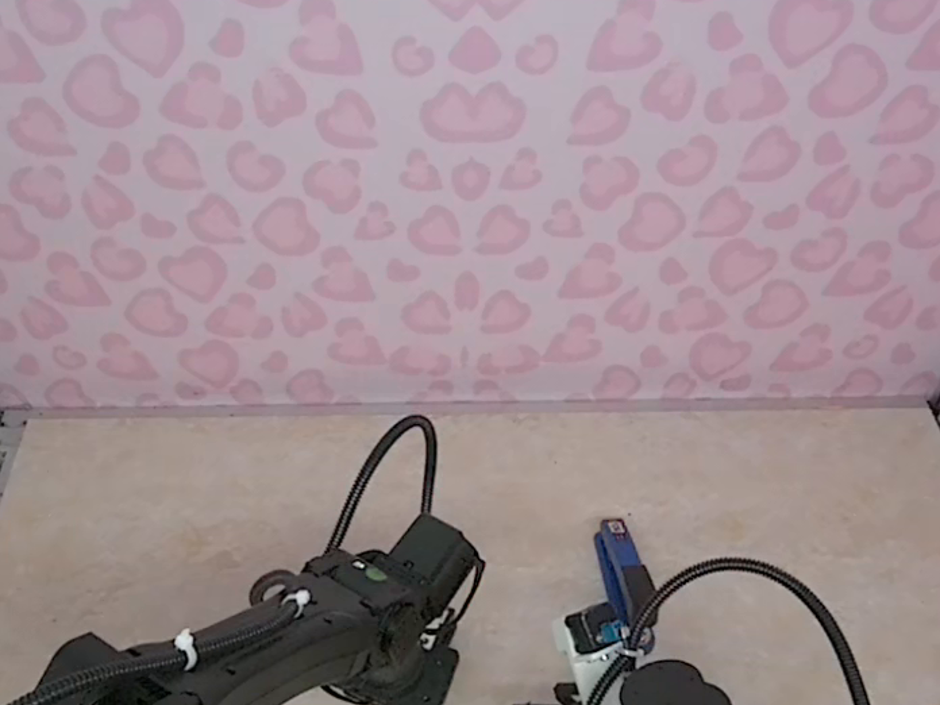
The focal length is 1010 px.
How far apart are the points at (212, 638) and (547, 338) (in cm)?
71.7
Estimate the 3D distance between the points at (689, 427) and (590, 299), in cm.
20.9
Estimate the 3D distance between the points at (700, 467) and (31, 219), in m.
0.787
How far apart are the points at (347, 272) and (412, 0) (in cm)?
29.6
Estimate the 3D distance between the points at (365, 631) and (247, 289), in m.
0.588
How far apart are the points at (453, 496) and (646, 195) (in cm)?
38.4
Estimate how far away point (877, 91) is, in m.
0.967
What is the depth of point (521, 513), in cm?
113.4
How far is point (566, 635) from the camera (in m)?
0.766
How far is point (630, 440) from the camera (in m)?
1.204
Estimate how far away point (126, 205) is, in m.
1.047
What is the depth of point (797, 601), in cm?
71.4
